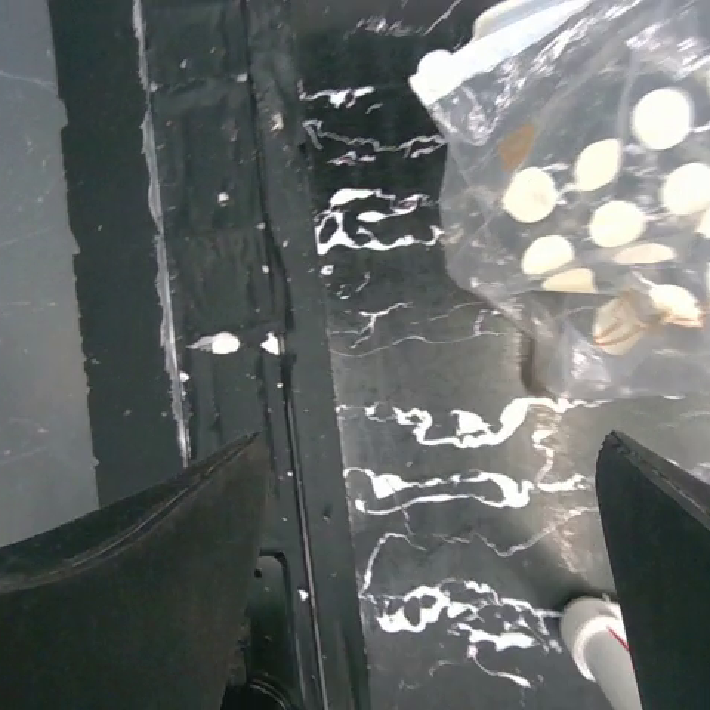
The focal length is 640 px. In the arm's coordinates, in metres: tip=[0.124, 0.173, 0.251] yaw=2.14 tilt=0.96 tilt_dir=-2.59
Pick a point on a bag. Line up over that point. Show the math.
Bag: at (633, 114)
Where the gripper would land: (426, 425)
Gap right in the image ≈ 0.107 m
Gap up in the image ≈ 0.157 m
Image right, in the arm's axes = (cos(yaw), sin(yaw)) = (cos(2.14), sin(2.14)) = (-0.539, 0.842)
Image up, in the arm's axes = (-sin(yaw), cos(yaw)) = (-0.842, -0.539)
Move = gap right × image right + gap up × image up = 0.107 × (-0.539, 0.842) + 0.157 × (-0.842, -0.539) = (-0.190, 0.005) m
Goal = tip + move = (0.124, 0.173) + (-0.190, 0.005) = (-0.066, 0.178) m
Distance to move = √((-0.190)² + 0.005²) = 0.190 m
Lined up before the move (within 0.02 m)? 0.190 ≥ 0.02, so no
